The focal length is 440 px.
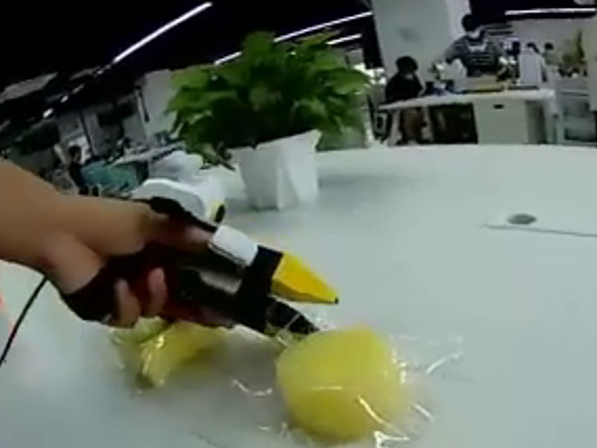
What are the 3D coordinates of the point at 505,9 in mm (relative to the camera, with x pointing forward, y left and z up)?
(5546, -2910, 3391)

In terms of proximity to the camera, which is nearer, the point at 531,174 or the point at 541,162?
the point at 531,174

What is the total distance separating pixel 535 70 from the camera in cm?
461.7

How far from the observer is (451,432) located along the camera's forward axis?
8.99 inches

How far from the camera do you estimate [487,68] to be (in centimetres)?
388.7

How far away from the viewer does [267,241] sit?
0.657 meters

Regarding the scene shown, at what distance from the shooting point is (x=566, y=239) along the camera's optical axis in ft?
1.448

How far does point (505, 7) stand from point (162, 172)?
6.876 meters

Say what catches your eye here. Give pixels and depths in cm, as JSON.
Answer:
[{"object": "potted plant", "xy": [267, 116], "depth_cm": 75.9}, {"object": "round grommet", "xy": [522, 220], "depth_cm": 51.8}, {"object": "round yellow silicone block", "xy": [340, 384], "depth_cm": 24.0}]

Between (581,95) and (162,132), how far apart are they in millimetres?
5195

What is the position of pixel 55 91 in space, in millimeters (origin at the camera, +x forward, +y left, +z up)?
(5777, 3654, 2182)

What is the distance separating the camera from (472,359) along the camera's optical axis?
0.948ft

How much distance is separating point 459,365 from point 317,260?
0.889 ft

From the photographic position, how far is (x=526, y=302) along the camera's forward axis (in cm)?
34.0

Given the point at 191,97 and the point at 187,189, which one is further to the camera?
the point at 191,97

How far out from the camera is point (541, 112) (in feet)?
9.313

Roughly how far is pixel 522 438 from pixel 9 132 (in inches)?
274.87
